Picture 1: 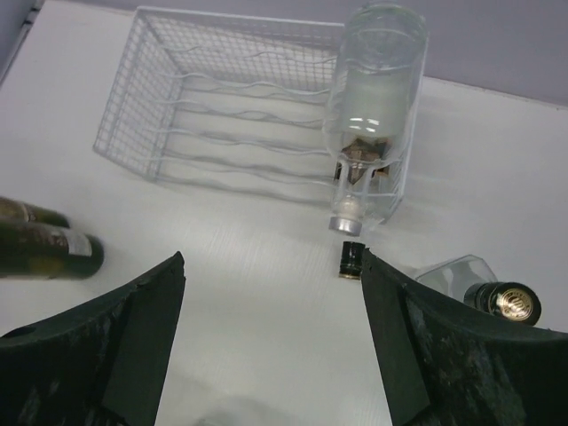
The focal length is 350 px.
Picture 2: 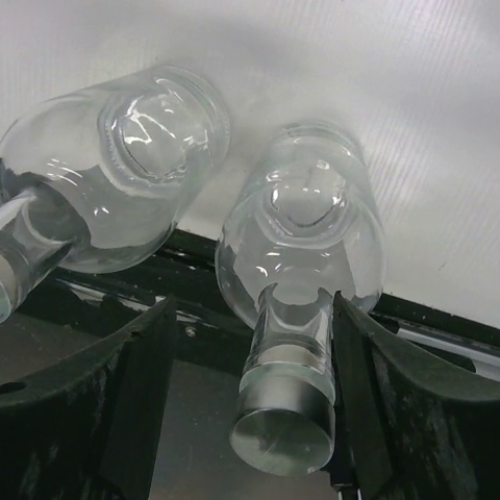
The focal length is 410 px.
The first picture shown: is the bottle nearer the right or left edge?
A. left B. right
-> A
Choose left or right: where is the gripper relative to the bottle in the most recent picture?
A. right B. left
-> A
